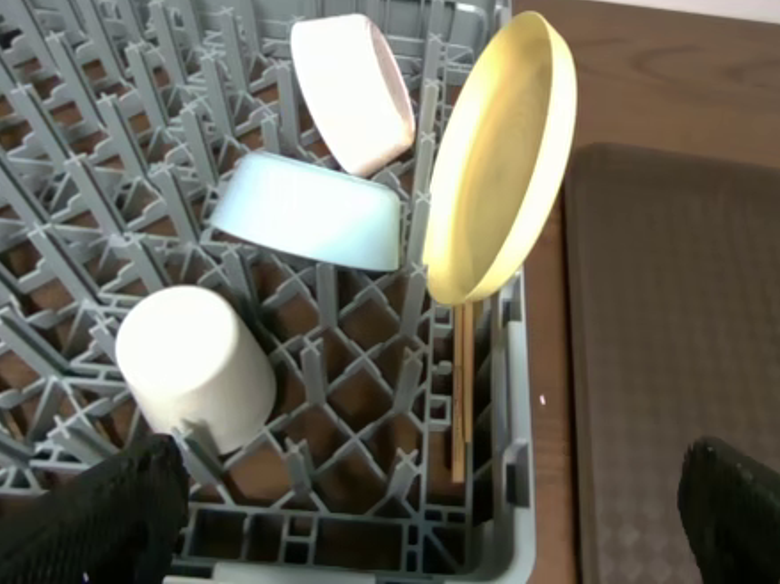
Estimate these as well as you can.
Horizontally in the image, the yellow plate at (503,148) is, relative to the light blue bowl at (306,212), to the right.
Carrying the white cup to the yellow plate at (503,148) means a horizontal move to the right in the frame.
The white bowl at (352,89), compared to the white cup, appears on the right side in the image.
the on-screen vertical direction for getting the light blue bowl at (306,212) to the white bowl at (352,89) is up
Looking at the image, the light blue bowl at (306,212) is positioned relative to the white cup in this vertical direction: up.
